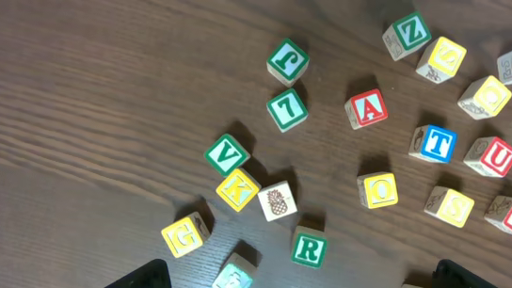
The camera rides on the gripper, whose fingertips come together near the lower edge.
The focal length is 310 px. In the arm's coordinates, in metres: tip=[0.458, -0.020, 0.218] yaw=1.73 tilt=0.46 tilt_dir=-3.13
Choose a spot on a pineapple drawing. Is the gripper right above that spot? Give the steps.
Pineapple drawing: at (276, 201)
Where the gripper would land: (282, 205)
Error right in the picture ≈ -0.006 m
Error up in the picture ≈ 0.003 m
Picture right, in the arm's axes = (cos(yaw), sin(yaw)) = (cos(1.73), sin(1.73)) = (-0.159, 0.987)
Picture up, in the arm's axes = (-sin(yaw), cos(yaw)) = (-0.987, -0.159)
Move = error right * picture right + error up * picture up = -0.006 * (-0.159, 0.987) + 0.003 * (-0.987, -0.159) = (-0.002, -0.006) m
New position = tip + move = (0.458, -0.020) + (-0.002, -0.006) = (0.456, -0.026) m
Length of the move = sqrt((-0.002)^2 + (-0.006)^2) = 0.006 m
Lined up (within 0.02 m)? 0.006 < 0.02, so yes
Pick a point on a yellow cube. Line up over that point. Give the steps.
Yellow cube: at (238, 188)
Where the gripper would land: (282, 205)
Error right in the picture ≈ -0.041 m
Error up in the picture ≈ 0.015 m
Picture right, in the arm's axes = (cos(yaw), sin(yaw)) = (cos(1.73), sin(1.73)) = (-0.159, 0.987)
Picture up, in the arm's axes = (-sin(yaw), cos(yaw)) = (-0.987, -0.159)
Move = error right * picture right + error up * picture up = -0.041 * (-0.159, 0.987) + 0.015 * (-0.987, -0.159) = (-0.008, -0.043) m
New position = tip + move = (0.458, -0.020) + (-0.008, -0.043) = (0.450, -0.063) m
Length of the move = sqrt((-0.008)^2 + (-0.043)^2) = 0.044 m
Lined up before the move (within 0.02 m)? 0.044 >= 0.02, so no
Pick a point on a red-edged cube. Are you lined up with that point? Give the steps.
Red-edged cube: at (364, 106)
Where the gripper would land: (282, 205)
Error right in the picture ≈ 0.077 m
Error up in the picture ≈ 0.094 m
Picture right, in the arm's axes = (cos(yaw), sin(yaw)) = (cos(1.73), sin(1.73)) = (-0.159, 0.987)
Picture up, in the arm's axes = (-sin(yaw), cos(yaw)) = (-0.987, -0.159)
Move = error right * picture right + error up * picture up = 0.077 * (-0.159, 0.987) + 0.094 * (-0.987, -0.159) = (-0.105, 0.061) m
New position = tip + move = (0.458, -0.020) + (-0.105, 0.061) = (0.353, 0.041) m
Length of the move = sqrt((-0.105)^2 + 0.061^2) = 0.121 m
Lined up (within 0.02 m)? 0.121 >= 0.02, so no
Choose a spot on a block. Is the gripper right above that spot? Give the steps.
Block: at (443, 55)
Where the gripper would land: (282, 205)
Error right in the picture ≈ 0.154 m
Error up in the picture ≈ 0.145 m
Picture right, in the arm's axes = (cos(yaw), sin(yaw)) = (cos(1.73), sin(1.73)) = (-0.159, 0.987)
Picture up, in the arm's axes = (-sin(yaw), cos(yaw)) = (-0.987, -0.159)
Move = error right * picture right + error up * picture up = 0.154 * (-0.159, 0.987) + 0.145 * (-0.987, -0.159) = (-0.168, 0.129) m
New position = tip + move = (0.458, -0.020) + (-0.168, 0.129) = (0.290, 0.109) m
Length of the move = sqrt((-0.168)^2 + 0.129^2) = 0.212 m
Lined up (within 0.02 m)? 0.212 >= 0.02, so no
